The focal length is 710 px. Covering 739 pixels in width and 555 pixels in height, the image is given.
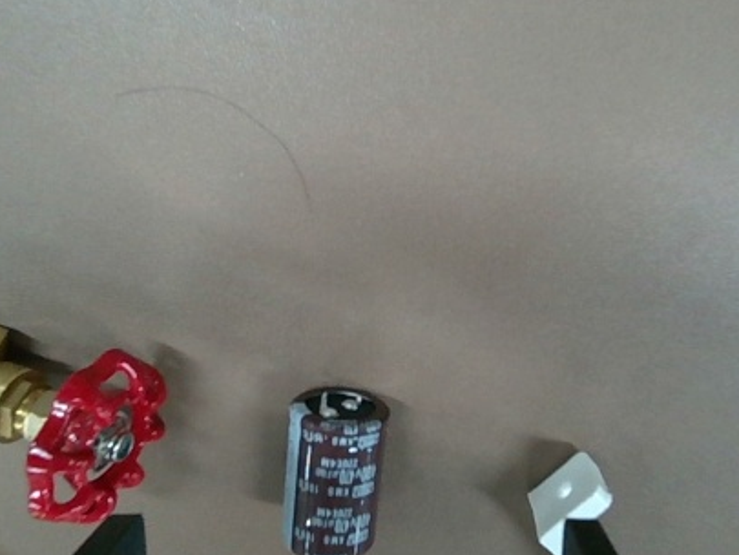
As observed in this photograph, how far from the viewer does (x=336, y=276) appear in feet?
0.728

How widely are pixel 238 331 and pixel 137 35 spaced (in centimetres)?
9.3

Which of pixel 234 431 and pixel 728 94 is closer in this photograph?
pixel 728 94

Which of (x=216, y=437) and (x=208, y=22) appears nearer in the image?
(x=208, y=22)

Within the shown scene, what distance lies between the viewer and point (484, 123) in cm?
21.0

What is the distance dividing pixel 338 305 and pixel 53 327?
91 mm

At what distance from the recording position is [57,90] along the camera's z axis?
0.211 meters

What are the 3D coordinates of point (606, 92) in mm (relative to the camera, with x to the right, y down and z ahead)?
(70, -55, 207)

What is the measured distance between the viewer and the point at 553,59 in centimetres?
20.5

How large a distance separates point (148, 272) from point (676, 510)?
0.193 metres

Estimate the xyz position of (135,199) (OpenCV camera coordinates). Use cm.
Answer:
(-7.1, -2.4, 21.8)

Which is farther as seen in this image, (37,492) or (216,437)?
(216,437)

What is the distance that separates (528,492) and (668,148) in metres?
0.121

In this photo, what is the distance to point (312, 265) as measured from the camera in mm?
221

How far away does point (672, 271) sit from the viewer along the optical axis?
21.8cm

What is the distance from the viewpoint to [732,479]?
0.768 feet

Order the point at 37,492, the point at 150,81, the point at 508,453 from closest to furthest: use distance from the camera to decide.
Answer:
the point at 37,492
the point at 150,81
the point at 508,453

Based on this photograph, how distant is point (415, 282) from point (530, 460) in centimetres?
7.3

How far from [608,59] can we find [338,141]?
0.083 meters

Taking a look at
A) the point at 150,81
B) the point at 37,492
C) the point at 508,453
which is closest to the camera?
the point at 37,492

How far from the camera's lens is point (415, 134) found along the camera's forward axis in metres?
0.211

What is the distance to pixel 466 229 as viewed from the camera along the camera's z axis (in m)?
0.217

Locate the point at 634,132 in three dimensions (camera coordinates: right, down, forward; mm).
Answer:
(80, -44, 209)
